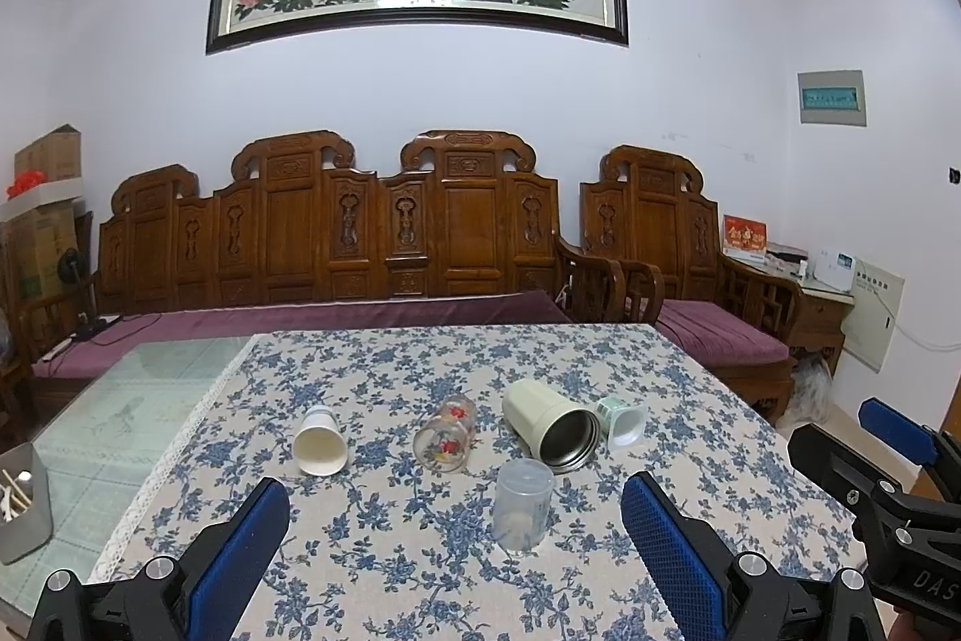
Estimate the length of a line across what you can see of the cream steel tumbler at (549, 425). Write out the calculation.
Actual size: about 14.1 cm
Edges: (504, 395), (591, 453)
Size in the image = sqrt((591 - 504)^2 + (453 - 395)^2) = 105 px
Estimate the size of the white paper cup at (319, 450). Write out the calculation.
Actual size: about 8.6 cm
Edges: (305, 413), (330, 476)
Size in the image = sqrt((330 - 305)^2 + (476 - 413)^2) = 68 px
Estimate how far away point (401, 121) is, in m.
1.423
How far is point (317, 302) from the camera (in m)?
1.532
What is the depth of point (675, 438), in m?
0.562
